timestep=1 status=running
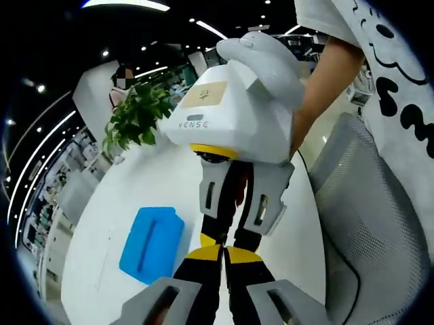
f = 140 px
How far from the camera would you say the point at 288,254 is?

About 19.2 centimetres

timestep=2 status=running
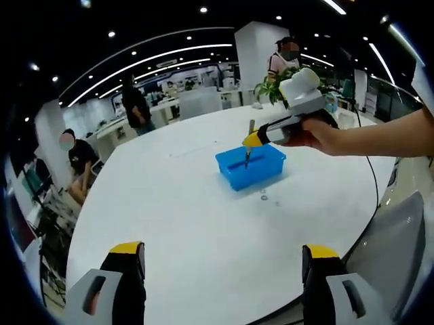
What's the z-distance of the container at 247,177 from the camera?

About 34.6 centimetres

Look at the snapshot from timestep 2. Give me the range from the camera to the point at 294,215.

About 27.6 centimetres

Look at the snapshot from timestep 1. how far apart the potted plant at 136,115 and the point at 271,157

About 55.4 centimetres

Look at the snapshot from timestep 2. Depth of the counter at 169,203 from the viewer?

About 35.8 centimetres

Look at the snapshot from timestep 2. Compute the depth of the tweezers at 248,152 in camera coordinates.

About 31.6 centimetres

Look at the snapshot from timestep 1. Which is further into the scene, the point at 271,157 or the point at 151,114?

The point at 151,114

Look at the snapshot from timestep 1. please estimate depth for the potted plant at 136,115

About 43.6 centimetres

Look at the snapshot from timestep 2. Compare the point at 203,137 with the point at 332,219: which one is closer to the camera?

The point at 332,219

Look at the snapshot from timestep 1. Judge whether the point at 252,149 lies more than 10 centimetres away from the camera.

No

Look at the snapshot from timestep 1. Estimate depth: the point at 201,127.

About 5.7 centimetres

